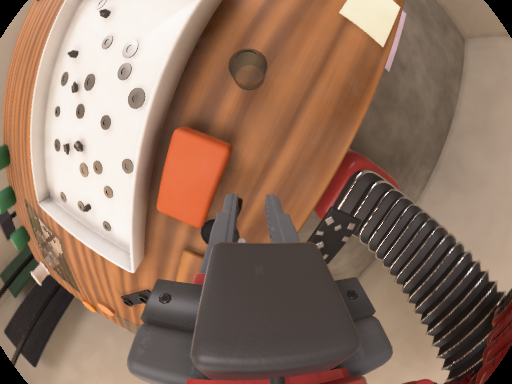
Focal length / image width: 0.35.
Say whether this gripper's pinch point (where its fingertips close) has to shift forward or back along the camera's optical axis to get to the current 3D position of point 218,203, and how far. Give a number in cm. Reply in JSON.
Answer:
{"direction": "forward", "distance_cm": 11.3}

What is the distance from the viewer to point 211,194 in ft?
0.762

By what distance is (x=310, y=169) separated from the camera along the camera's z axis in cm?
25.9

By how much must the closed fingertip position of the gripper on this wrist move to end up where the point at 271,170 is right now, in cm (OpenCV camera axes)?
(2.7, -4.1, 9.1)

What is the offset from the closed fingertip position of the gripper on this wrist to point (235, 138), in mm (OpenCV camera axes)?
(-24, -84, 72)

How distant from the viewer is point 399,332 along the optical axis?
2.513 feet

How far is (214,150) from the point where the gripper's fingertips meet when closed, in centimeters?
8.4

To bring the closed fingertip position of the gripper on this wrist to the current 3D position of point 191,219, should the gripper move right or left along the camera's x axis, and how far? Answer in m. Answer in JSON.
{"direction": "left", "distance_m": 0.089}

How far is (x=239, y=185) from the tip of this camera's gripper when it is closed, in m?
0.105

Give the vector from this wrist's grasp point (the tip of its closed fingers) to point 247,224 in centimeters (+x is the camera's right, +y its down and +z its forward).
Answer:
(-1.0, 4.5, 12.9)

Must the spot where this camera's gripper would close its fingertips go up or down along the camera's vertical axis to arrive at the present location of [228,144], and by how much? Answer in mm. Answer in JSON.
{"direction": "up", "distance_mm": 72}

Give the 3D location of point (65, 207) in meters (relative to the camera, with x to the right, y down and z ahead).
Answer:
(-0.504, 0.041, 0.281)

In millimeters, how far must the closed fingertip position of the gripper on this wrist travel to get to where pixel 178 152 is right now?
117

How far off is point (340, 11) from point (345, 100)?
0.510 feet

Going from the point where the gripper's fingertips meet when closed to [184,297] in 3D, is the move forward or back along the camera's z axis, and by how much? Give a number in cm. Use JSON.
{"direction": "back", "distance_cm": 11.8}

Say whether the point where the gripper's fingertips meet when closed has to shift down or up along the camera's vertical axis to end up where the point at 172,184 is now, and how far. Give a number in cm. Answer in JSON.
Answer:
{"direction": "up", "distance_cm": 2.0}

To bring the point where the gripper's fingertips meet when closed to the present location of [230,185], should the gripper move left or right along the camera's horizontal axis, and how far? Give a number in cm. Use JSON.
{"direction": "left", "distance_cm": 3.4}

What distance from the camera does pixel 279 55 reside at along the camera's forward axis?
0.631ft

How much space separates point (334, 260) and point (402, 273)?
902 millimetres

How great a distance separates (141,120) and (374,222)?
0.958 metres
